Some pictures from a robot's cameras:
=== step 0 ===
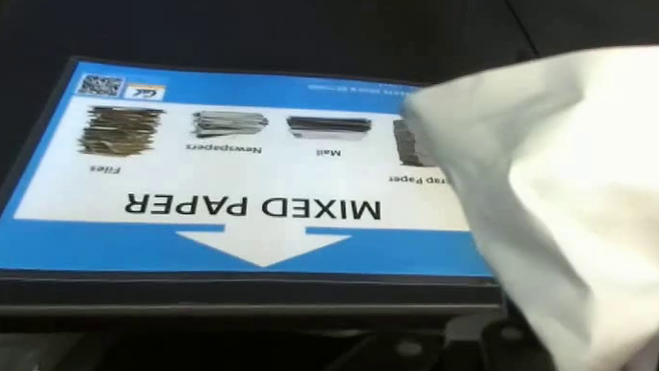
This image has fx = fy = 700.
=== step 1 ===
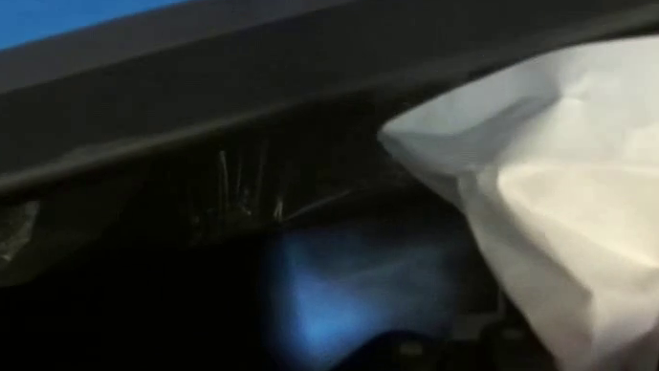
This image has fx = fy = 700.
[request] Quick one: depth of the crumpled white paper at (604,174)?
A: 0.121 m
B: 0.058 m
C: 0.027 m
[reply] A
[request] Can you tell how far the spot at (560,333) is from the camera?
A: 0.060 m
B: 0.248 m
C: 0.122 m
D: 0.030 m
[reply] C
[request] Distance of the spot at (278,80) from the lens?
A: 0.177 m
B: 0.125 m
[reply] B
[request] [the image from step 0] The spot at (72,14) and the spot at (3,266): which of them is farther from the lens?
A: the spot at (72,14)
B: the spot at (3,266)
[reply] A
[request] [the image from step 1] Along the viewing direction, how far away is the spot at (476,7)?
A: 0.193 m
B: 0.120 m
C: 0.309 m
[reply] B
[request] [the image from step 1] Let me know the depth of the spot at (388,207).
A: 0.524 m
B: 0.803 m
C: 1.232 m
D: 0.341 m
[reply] A
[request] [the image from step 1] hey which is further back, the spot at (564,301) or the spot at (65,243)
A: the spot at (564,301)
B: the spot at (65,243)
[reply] B
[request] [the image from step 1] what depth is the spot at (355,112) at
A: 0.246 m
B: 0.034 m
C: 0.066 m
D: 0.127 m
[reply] D
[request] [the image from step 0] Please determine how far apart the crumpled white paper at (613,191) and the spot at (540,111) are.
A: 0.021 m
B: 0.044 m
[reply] A
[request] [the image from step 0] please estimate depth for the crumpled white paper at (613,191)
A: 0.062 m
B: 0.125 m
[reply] B
